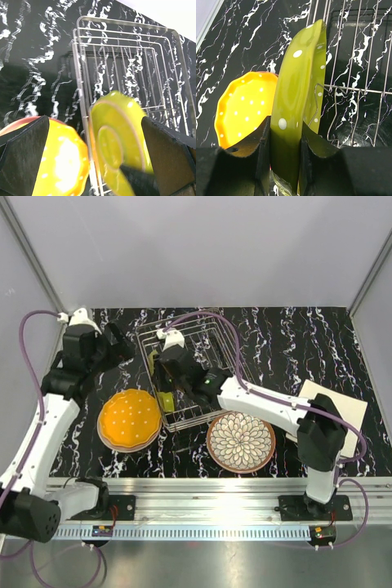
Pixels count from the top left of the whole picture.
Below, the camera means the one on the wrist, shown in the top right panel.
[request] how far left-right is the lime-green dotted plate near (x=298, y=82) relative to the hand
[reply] Roughly 1.0 cm right for the lime-green dotted plate near (x=298, y=82).
